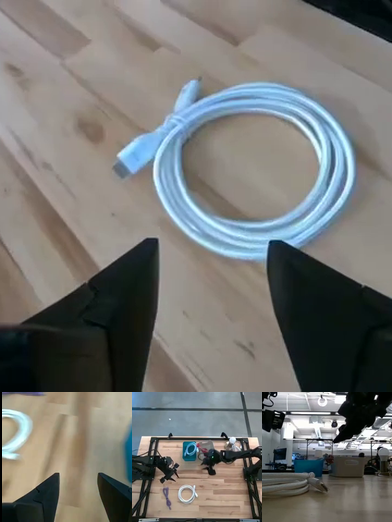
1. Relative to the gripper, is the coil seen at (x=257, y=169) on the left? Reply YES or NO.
NO
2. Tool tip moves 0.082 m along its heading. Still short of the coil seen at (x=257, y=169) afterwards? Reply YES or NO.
YES
